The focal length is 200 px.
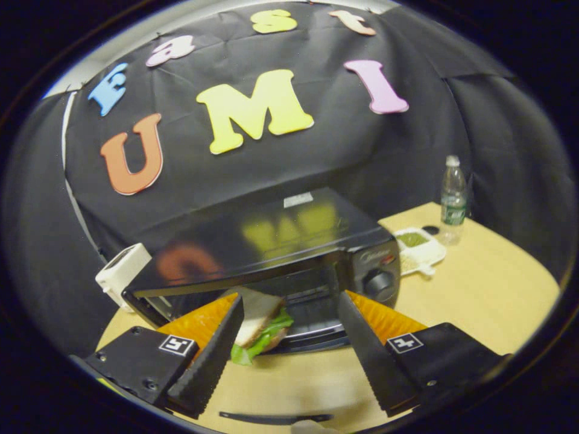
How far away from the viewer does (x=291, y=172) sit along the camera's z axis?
0.612m

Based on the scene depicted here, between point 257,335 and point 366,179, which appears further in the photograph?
point 366,179

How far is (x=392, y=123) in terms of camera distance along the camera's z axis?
0.558m

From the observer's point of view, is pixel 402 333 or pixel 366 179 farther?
pixel 366 179

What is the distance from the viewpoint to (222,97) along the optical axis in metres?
0.512

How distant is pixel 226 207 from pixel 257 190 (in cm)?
12.8

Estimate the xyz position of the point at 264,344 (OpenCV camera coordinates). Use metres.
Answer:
(-0.033, 0.199, 0.211)

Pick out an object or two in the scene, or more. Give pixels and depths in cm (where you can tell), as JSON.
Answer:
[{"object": "water bottle", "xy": [453, 198]}, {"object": "sandwich", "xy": [260, 325], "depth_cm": 22.7}, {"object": "white tray", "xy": [419, 248], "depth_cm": 36.8}]

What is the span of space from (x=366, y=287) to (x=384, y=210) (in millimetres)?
569

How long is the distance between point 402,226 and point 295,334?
0.440m

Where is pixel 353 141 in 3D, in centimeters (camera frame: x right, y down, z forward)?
(21.7, -28.9, 58.2)

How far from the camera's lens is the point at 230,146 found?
1.877 feet

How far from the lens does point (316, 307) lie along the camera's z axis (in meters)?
0.299

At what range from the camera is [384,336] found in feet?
0.242

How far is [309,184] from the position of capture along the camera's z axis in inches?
24.69

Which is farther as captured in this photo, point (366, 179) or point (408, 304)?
point (366, 179)

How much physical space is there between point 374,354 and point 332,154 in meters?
0.624

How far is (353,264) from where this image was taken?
16.8cm
